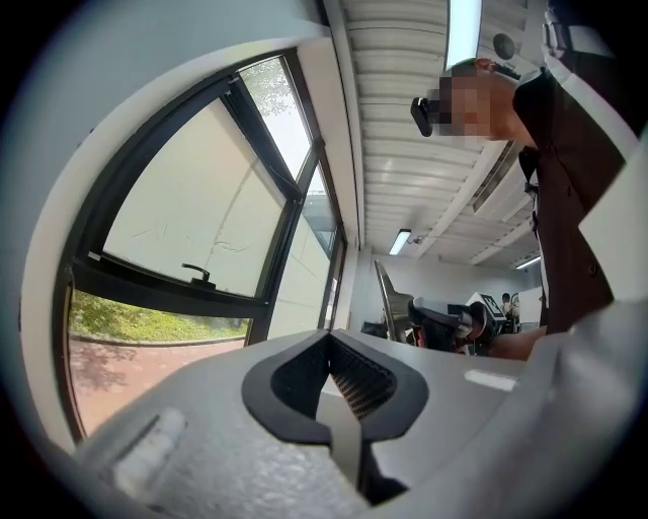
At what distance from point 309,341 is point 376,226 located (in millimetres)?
3506

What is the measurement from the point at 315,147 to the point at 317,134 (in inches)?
5.60

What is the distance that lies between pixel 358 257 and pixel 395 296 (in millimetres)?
4025

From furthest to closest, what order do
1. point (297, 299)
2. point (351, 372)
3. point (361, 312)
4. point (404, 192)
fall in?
1. point (361, 312)
2. point (404, 192)
3. point (297, 299)
4. point (351, 372)

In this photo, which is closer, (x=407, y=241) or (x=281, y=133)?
(x=281, y=133)

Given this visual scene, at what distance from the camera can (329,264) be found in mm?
2610

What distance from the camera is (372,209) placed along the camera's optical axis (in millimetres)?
2795

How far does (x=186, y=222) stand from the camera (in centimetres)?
45.3

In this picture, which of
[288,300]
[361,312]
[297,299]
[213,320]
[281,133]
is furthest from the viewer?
[361,312]

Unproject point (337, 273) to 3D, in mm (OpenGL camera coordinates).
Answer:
(272, -384, -3374)

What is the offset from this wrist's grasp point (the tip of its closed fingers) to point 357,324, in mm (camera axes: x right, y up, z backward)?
(817, -1703, -3538)

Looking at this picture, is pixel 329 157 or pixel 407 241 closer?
pixel 329 157

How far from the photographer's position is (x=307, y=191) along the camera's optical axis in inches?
48.64

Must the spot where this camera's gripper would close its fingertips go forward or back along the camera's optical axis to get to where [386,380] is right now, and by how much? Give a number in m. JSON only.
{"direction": "back", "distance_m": 0.055}

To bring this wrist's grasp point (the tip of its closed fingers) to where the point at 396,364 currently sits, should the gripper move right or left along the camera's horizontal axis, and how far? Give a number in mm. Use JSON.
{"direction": "right", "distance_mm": 25}

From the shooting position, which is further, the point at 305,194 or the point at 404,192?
the point at 404,192

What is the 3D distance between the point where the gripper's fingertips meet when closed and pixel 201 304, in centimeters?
64.9

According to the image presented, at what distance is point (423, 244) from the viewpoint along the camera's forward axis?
3.425 meters

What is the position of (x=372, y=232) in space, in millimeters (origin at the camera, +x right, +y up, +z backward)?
(1135, 570, -3610)

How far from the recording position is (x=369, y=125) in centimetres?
136.1

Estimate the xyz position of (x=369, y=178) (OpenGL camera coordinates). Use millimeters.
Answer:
(660, 1169, -2127)

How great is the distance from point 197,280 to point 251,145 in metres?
0.716

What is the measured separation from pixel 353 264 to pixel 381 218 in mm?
1281

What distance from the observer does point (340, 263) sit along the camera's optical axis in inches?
139.63

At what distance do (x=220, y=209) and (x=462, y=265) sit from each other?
5.724 meters

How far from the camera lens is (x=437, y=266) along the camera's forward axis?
3.944 m

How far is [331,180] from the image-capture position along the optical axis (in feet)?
6.479
